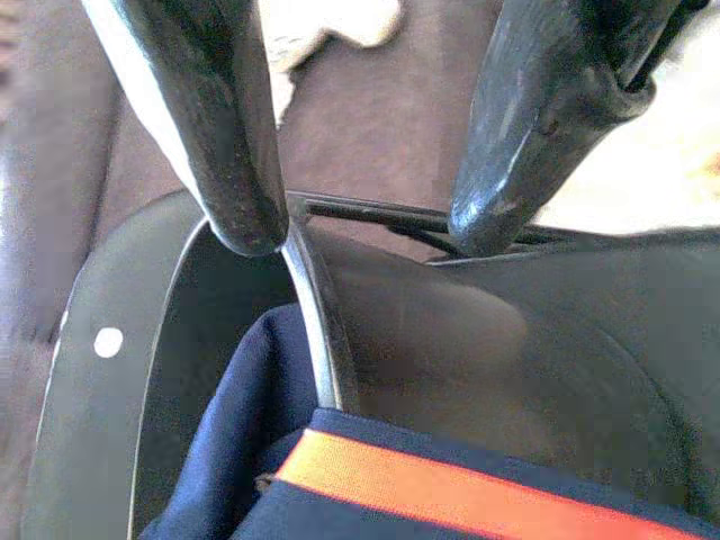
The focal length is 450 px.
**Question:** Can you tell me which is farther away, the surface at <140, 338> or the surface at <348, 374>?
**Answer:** That's the surface at <140, 338>.

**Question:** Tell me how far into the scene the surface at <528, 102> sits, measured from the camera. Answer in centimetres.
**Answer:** About 6.7 centimetres.

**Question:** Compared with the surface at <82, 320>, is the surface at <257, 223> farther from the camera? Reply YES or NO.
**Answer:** NO.

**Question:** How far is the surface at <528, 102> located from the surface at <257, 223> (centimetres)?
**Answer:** Best guess: 5.2 centimetres.

